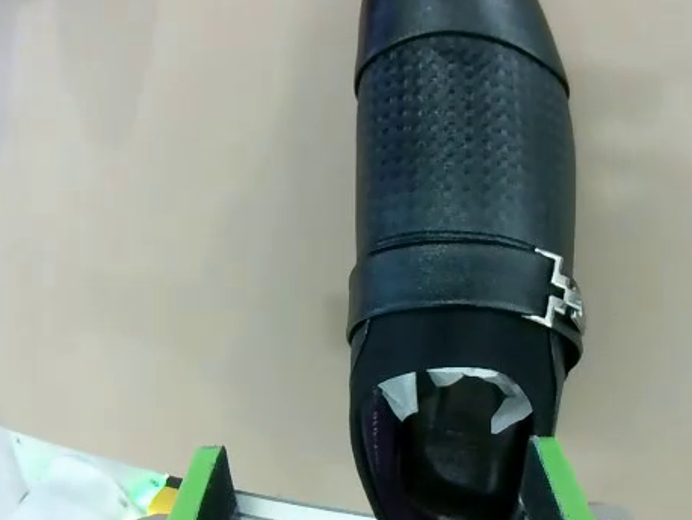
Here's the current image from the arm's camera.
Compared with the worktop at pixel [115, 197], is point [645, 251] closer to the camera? Yes.
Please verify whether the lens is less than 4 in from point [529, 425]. No.
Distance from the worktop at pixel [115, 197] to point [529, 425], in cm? 24.0 cm.
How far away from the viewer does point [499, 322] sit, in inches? 6.4 in.
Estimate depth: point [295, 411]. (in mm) 291 mm.
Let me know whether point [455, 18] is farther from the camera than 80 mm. Yes.
